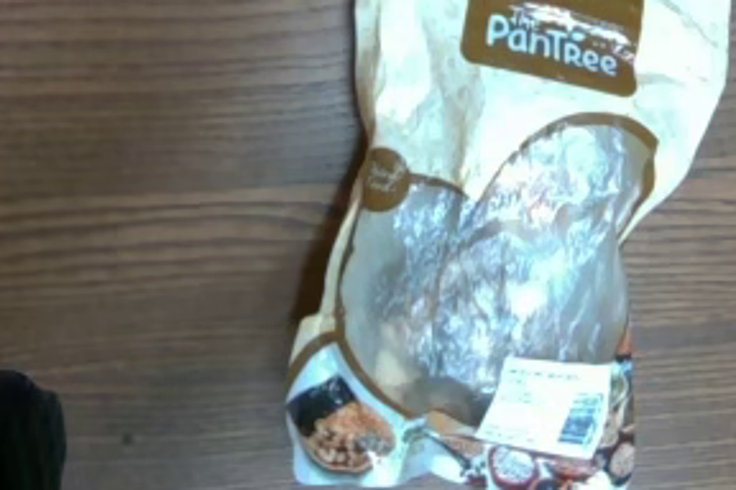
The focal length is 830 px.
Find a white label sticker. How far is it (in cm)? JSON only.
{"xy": [550, 407], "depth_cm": 31.3}
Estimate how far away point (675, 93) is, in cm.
32.8
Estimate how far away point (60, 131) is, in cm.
31.9
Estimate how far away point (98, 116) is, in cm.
32.1
